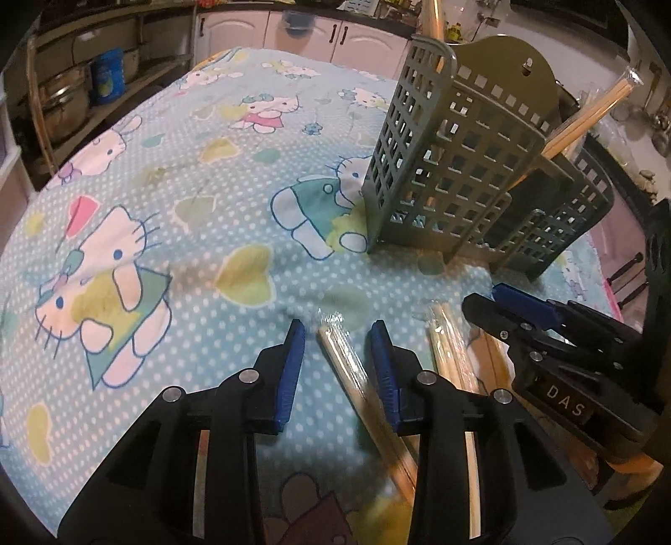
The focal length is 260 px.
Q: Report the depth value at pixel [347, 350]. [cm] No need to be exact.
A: 12 centimeters
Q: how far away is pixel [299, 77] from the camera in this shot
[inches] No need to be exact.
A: 13 inches
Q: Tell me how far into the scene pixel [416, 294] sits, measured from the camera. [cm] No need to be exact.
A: 15 centimeters
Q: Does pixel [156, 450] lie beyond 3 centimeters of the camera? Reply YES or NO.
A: YES
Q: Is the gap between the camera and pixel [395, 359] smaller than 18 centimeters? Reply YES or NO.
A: YES
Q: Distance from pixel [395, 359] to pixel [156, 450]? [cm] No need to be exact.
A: 8 centimeters
